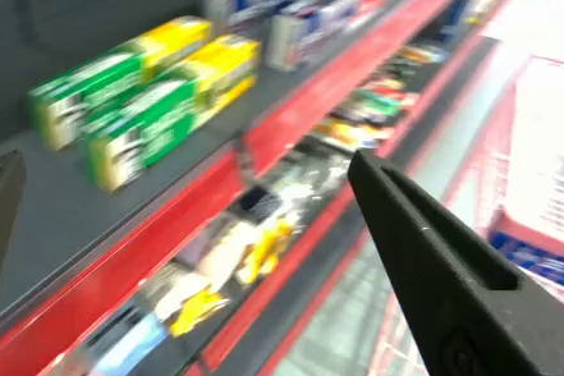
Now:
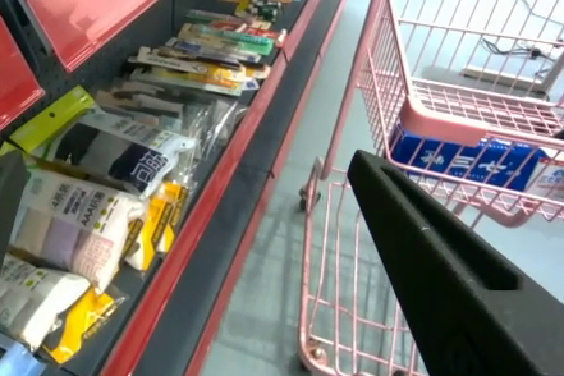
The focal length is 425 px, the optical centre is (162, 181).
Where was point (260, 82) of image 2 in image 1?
[379, 142]
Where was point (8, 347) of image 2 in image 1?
[146, 313]
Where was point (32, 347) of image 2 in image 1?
[160, 318]
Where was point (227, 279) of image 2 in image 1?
[309, 307]
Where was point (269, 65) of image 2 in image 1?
[392, 126]
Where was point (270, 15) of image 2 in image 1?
[406, 75]
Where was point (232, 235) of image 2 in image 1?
[322, 270]
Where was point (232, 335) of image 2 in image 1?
[304, 359]
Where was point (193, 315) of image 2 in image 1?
[273, 330]
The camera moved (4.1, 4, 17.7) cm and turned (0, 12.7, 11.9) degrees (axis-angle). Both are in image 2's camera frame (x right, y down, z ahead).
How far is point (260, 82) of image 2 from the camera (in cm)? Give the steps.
Same point in image 1: (379, 142)
Lens distortion: small
Without the rotation = (379, 142) rotated by (0, -12.7, -11.9) degrees = (260, 114)
Parallax in y = 114 - 82 = 32 px
Pixels from centre = 114 - 181 = -67 px
Depth = (focal length × move down - pixels from centre × move ahead) / parallax = (425 × 4 - (-67) × 17.7) / 32 = (1700 - (-1185.9)) / 32 = 2885.9 / 32 = 90.2 cm
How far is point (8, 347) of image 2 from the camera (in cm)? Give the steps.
Same point in image 1: (146, 313)
Lens distortion: small
Without the rotation = (146, 313) rotated by (0, -12.7, -11.9) degrees = (79, 327)
Parallax in x = 79 - 8 = 71 px
Pixels from centre = 79 - 162 = -83 px
Depth = (focal length × move right - pixels from centre × move ahead) / parallax = (425 × 4.1 - (-83) × 17.7) / 71 = (1742.5 - (-1469.1)) / 71 = 3211.6 / 71 = 45.2 cm
